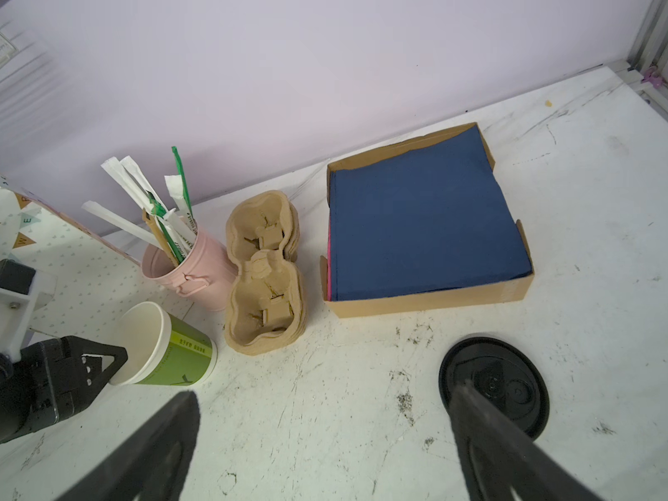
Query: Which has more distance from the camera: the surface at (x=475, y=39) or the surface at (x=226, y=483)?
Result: the surface at (x=475, y=39)
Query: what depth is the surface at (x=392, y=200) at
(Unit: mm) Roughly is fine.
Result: 373 millimetres
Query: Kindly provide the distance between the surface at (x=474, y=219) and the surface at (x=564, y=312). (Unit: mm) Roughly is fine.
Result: 118 millimetres
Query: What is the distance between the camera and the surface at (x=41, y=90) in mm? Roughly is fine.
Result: 421 millimetres
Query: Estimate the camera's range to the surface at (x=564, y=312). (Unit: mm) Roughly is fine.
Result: 290 millimetres
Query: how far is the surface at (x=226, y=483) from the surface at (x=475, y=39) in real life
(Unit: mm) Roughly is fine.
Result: 618 millimetres
